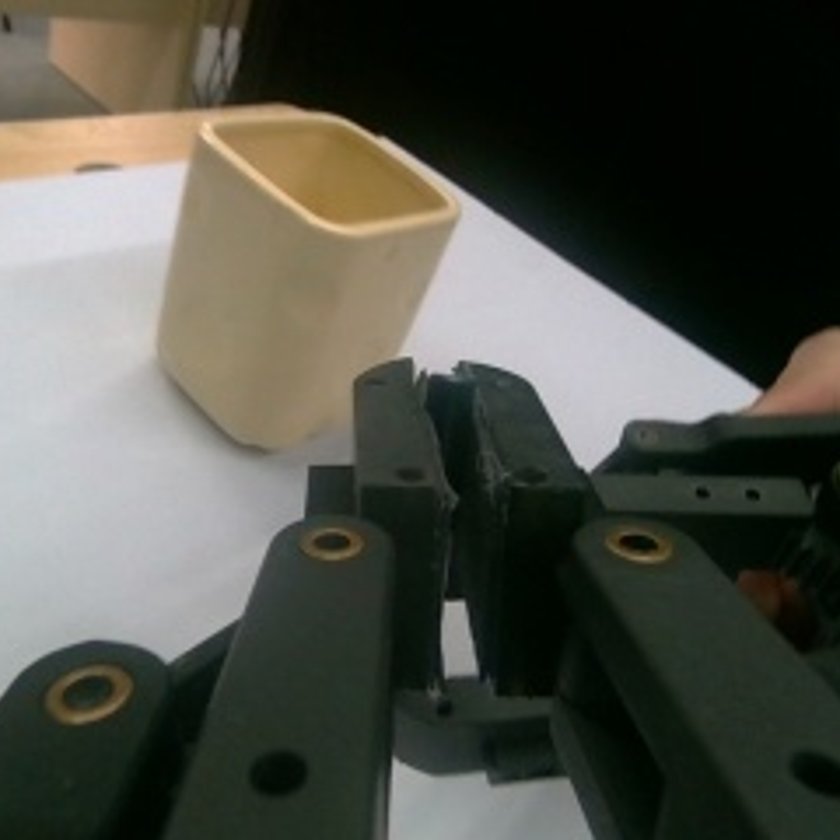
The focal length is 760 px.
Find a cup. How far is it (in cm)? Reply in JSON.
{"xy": [316, 222], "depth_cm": 24.6}
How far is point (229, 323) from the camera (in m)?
0.285
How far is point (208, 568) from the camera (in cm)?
27.0
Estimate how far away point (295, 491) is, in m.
0.310
